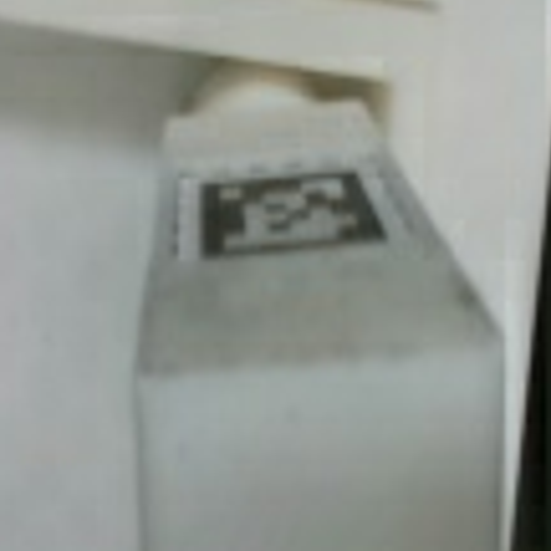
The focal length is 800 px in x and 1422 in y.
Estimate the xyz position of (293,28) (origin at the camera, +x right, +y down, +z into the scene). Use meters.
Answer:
(0.003, -0.022, 0.128)

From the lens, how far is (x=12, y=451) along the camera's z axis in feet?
0.532

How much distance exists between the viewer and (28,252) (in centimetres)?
15.6

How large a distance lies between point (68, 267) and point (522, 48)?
8.7cm

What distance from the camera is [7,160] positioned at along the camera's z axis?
15.3 centimetres

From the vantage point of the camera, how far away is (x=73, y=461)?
16.3 centimetres

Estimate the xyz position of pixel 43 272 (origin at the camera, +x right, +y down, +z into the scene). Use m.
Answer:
(-0.045, 0.000, 0.157)

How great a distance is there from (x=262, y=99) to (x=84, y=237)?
4.5 cm

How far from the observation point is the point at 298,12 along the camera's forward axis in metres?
0.127

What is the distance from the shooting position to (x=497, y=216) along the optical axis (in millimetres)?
134

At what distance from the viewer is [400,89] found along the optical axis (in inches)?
5.12

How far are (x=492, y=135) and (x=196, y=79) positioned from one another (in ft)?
0.181

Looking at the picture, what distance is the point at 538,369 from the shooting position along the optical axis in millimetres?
169

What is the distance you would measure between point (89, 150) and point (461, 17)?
70 mm

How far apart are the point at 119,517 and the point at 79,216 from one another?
1.43 inches

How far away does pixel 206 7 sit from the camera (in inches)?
4.98

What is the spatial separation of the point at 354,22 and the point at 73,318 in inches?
2.62

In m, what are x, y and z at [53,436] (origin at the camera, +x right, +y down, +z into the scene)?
(-0.045, 0.018, 0.162)
